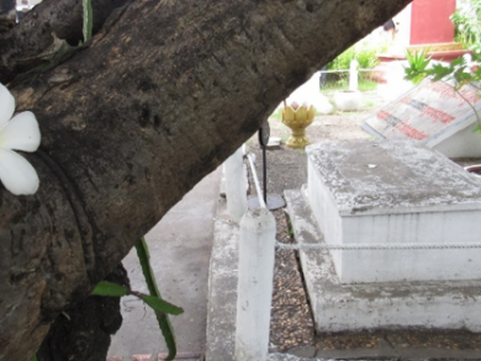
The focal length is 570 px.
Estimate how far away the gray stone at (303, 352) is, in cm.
300.2
